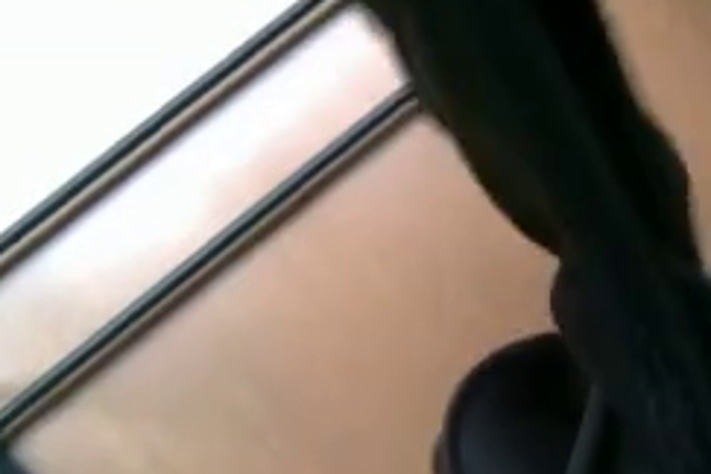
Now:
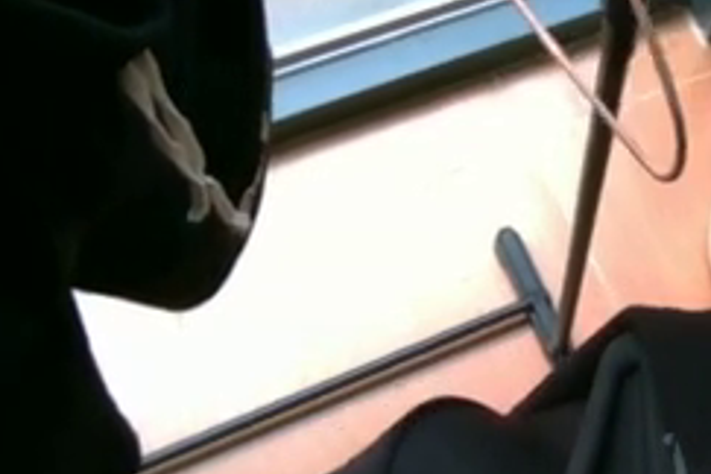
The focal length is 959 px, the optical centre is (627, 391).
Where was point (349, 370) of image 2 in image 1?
[180, 91]
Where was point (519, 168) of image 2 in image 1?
out of view
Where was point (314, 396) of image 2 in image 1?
[150, 130]
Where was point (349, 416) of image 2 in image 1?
[197, 144]
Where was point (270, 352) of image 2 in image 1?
[85, 93]
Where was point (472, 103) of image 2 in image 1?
out of view
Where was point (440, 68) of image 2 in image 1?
out of view
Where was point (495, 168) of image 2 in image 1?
out of view
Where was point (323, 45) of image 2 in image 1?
out of view
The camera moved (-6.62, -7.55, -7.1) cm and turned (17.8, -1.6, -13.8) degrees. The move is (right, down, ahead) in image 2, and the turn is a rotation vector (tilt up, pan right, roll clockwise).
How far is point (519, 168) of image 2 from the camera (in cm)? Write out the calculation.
Same point in image 1: out of view, so can't triangulate
Depth ~ 139.7 cm
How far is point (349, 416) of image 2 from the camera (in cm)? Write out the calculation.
Same point in image 1: (197, 144)
Lens distortion: small
Without the rotation = (197, 144) rotated by (-17.8, 1.6, 13.8) degrees = (279, 359)
Disparity in x = 279 - 349 = -70 px
Pixels from centre = 279 - 627 = -348 px
Depth = (focal length * move right - pixels from centre * move ahead) / disparity = (959 * (-6.62) - (-348) * (-7.1)) / (-70) = (-6348.58 - 2470.8) / (-70) = -8819.38 / (-70) = 126.0 cm
